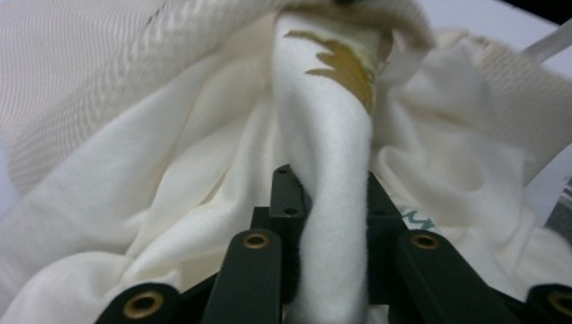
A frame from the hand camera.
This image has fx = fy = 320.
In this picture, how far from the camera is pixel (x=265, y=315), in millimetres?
49 millimetres
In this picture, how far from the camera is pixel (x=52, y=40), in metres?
0.269 metres
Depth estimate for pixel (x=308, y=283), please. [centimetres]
7.0 centimetres
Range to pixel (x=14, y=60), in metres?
0.255 metres
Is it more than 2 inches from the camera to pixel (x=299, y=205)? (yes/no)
Yes
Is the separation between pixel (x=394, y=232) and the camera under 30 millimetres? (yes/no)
No
